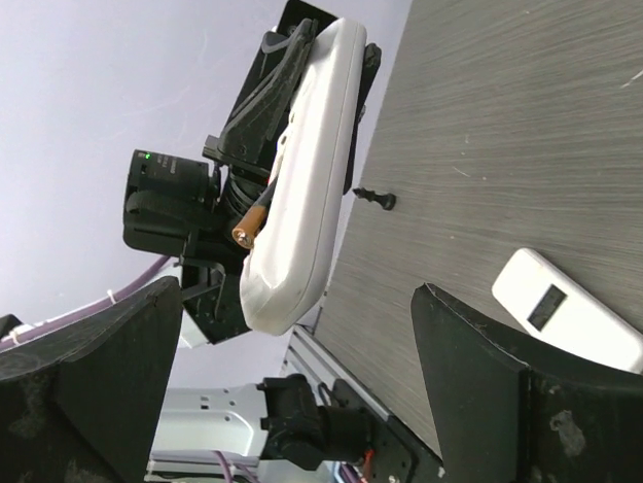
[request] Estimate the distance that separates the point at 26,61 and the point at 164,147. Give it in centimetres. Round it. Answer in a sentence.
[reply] The actual distance between the point at 26,61 and the point at 164,147 is close to 22 centimetres.
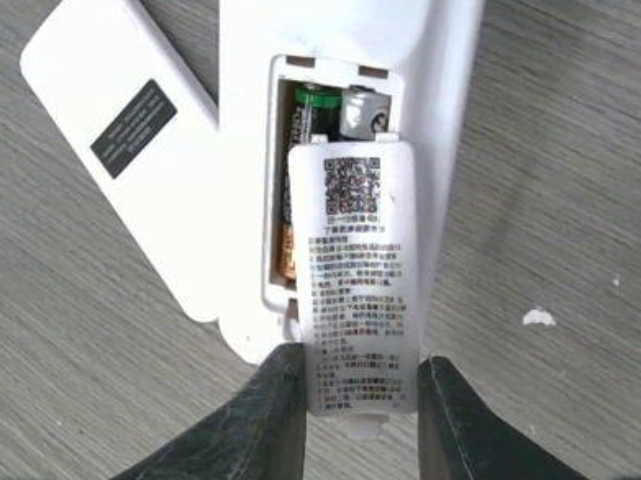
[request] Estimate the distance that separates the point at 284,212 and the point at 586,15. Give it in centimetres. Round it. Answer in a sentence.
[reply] The actual distance between the point at 284,212 and the point at 586,15 is close to 14 centimetres.
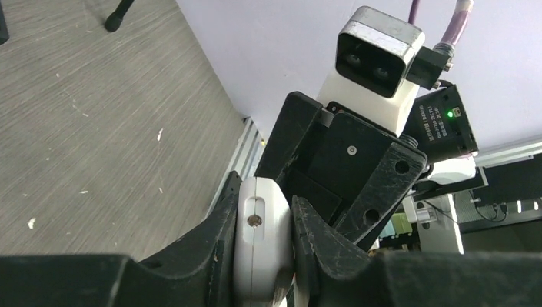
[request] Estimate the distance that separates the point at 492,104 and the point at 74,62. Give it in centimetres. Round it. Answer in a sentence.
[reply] The actual distance between the point at 492,104 and the point at 74,62 is close to 81 centimetres.
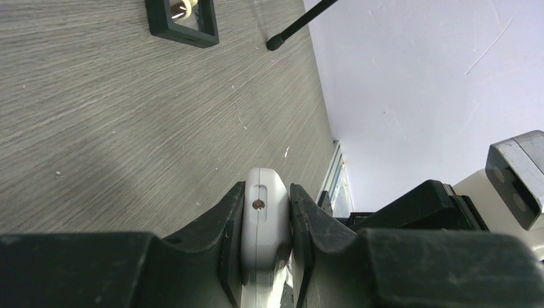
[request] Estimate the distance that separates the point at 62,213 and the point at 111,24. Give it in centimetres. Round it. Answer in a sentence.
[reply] The actual distance between the point at 62,213 and the point at 111,24 is close to 13 centimetres.
